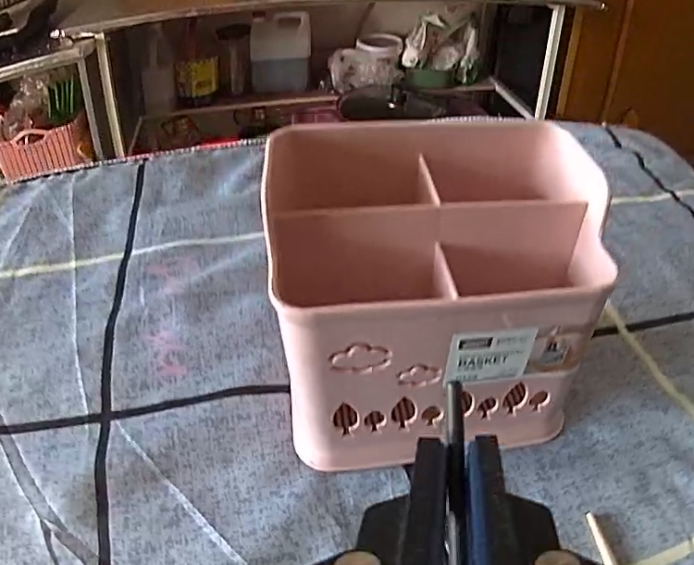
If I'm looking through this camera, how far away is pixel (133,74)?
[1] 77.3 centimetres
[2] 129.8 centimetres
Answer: 2
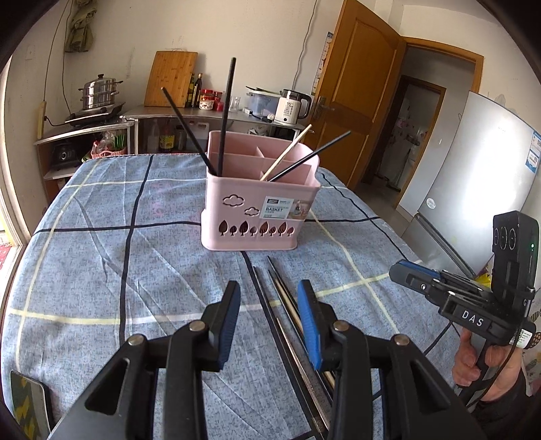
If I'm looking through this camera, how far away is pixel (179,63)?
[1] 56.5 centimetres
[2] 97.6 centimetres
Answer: 2
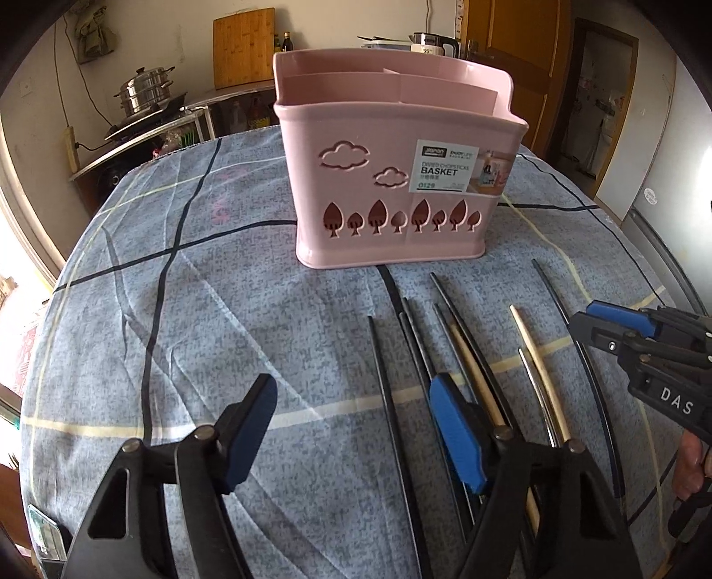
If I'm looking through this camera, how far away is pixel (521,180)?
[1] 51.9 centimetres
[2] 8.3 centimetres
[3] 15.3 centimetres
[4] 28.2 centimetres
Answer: 4
